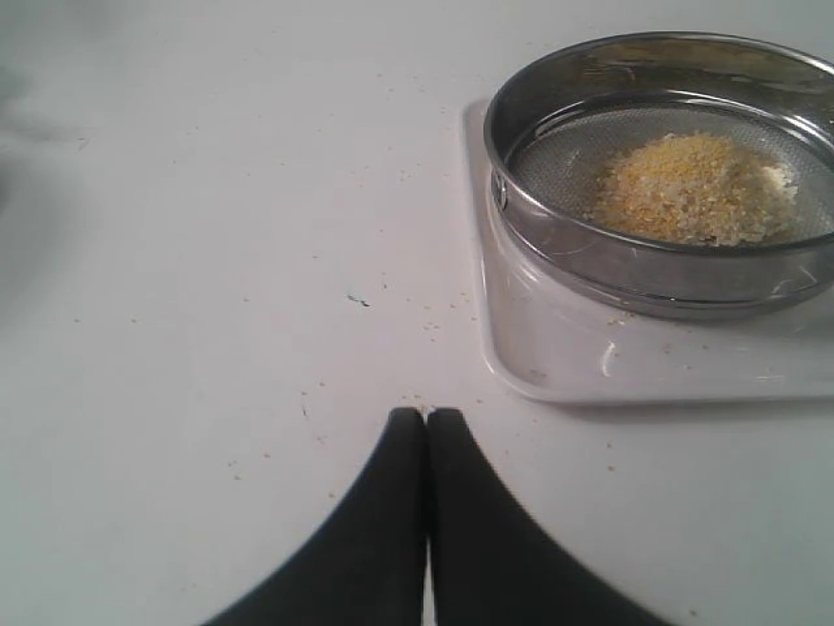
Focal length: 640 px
Question: what vertical direction in the picture gets the gripper away from the sieve, down or up?
Answer: down

Question: Tell me: left or right, which way does the sieve have to move in this photo to be in line with the gripper?
Answer: left

Question: To line the gripper up with the white tray located at (560,346) along the image's horizontal axis, should it move left or right?
Answer: right

Question: Assuming the white tray located at (560,346) stays put, should the sieve be carried down or up in the picture to reach it?
Answer: down

